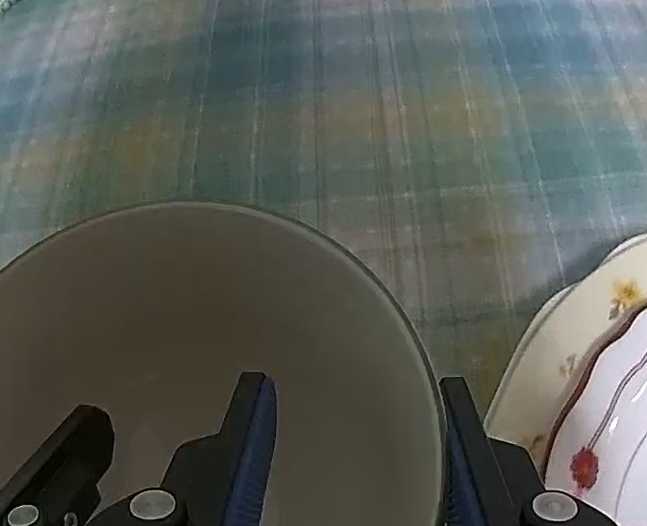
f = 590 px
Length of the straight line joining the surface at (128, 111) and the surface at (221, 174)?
approximately 0.079 m
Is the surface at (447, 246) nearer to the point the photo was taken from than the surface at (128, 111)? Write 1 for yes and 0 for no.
1
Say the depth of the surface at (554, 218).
approximately 0.248 m
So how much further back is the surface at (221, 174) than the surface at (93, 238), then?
approximately 0.141 m
